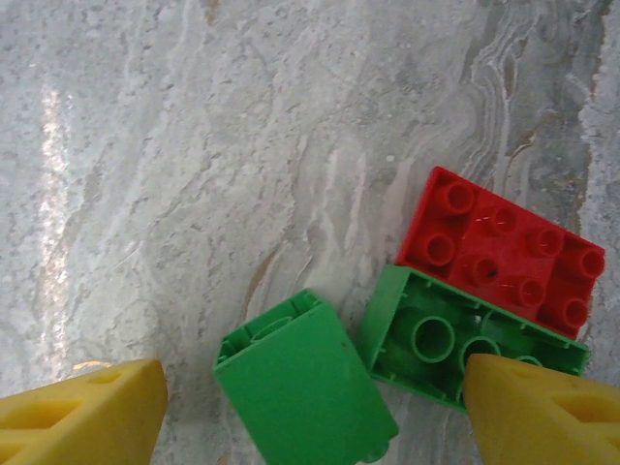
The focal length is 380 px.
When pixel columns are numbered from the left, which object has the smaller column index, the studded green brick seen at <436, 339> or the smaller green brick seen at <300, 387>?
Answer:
The smaller green brick
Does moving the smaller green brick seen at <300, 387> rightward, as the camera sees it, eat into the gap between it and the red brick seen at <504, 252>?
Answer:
Yes
